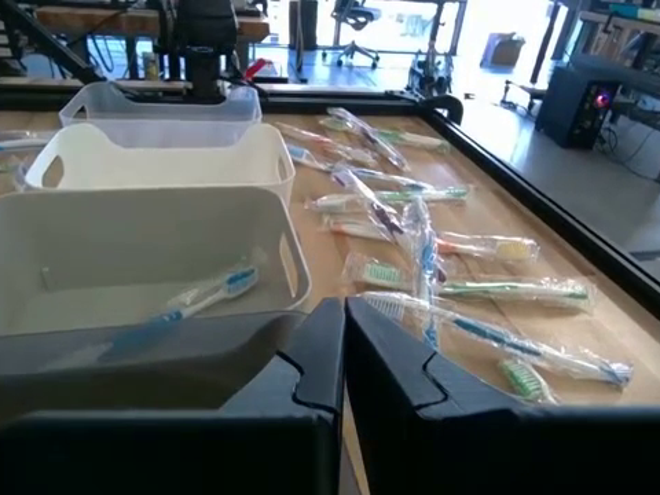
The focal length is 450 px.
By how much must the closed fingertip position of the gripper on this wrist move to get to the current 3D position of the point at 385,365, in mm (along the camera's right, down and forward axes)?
(4, 2, -35)

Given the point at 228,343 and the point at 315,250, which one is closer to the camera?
the point at 228,343

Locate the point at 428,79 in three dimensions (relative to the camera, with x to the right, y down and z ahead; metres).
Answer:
(0.735, -1.264, 3.391)

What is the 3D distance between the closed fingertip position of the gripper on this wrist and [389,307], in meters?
0.226

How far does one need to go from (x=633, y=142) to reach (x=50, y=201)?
3836mm

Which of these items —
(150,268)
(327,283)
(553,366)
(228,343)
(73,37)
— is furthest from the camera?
(73,37)

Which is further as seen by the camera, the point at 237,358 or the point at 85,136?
the point at 85,136

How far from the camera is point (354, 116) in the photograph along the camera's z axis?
2.500 feet

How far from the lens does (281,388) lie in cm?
6.4

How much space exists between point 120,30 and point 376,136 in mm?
1324

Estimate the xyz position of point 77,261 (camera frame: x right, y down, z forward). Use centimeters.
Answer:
(-18.5, 1.1, 32.0)

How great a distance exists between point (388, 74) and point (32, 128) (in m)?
3.662

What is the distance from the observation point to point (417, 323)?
332 mm

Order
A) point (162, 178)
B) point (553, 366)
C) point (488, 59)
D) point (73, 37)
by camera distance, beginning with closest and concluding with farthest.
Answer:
point (553, 366) < point (162, 178) < point (73, 37) < point (488, 59)

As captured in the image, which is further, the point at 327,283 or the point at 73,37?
the point at 73,37

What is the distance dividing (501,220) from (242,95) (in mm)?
336

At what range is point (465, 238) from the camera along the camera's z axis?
17.12 inches

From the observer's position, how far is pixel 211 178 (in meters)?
0.452

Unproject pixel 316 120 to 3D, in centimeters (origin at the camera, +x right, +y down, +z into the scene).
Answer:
(-2.2, -20.4, 71.9)

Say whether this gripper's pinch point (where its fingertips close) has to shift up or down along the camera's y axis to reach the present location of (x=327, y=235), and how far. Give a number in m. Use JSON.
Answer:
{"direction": "up", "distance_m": 0.029}

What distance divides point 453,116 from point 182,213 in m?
0.592

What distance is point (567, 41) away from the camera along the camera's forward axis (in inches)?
144.00

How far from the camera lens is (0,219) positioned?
0.920 ft

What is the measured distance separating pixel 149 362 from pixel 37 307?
15.4 cm

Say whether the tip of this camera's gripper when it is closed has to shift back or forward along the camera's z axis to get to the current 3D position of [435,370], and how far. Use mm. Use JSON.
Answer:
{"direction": "back", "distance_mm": 38}

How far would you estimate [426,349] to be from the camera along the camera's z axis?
7.9cm

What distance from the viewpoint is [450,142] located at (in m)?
0.694
